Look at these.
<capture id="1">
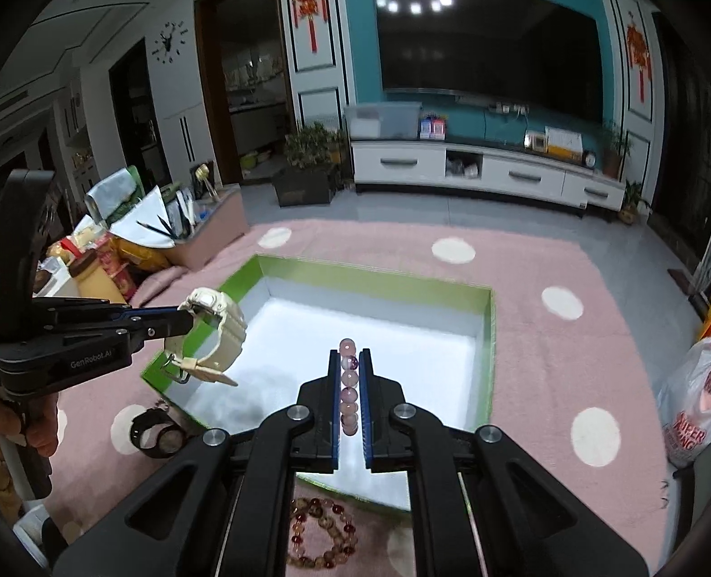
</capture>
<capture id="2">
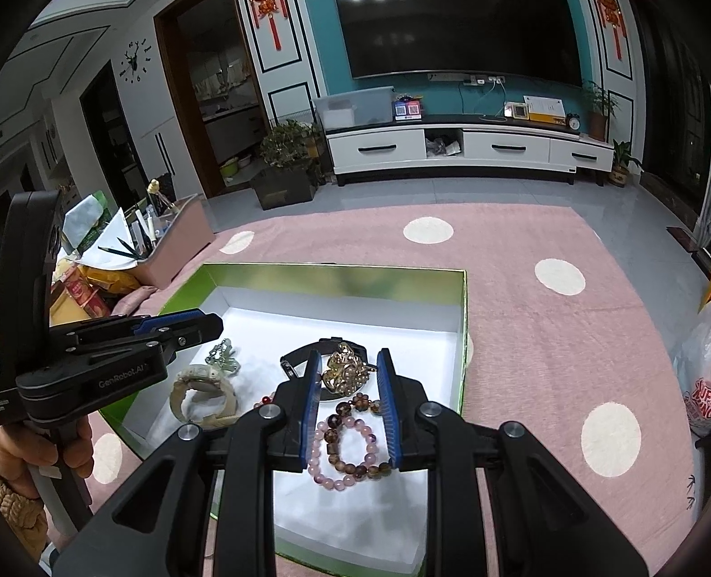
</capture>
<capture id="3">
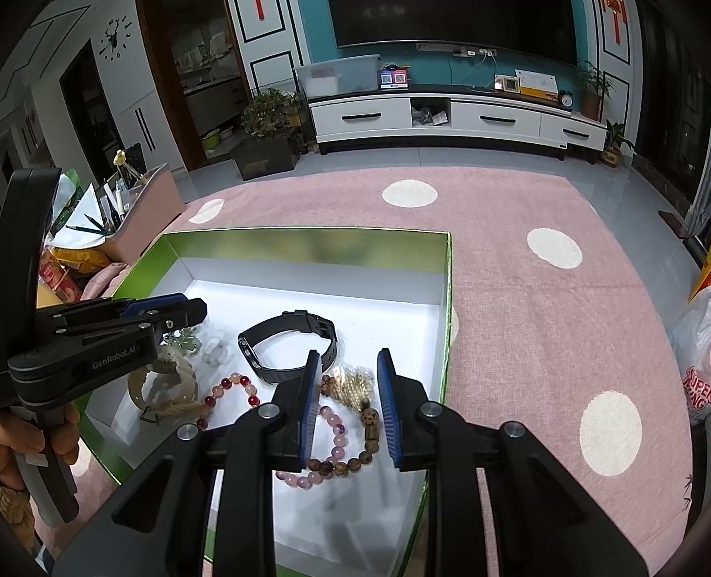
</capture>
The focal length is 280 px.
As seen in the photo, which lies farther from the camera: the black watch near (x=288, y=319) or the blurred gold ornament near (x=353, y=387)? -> The black watch
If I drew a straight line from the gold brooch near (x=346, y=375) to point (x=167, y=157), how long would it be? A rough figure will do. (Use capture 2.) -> Approximately 3.0 metres
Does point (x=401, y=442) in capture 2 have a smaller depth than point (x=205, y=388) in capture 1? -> Yes
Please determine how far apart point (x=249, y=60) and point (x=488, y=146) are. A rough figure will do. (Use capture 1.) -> Approximately 3.6 metres
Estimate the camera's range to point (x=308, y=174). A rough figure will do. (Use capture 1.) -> Approximately 1.6 metres
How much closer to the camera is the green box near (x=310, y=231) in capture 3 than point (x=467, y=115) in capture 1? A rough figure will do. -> 1.3 metres
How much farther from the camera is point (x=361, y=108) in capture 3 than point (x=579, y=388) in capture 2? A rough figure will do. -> 1.2 metres
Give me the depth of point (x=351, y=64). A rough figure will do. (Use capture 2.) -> Approximately 1.4 metres
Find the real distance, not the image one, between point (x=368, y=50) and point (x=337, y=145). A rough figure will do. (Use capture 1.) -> Approximately 0.8 metres
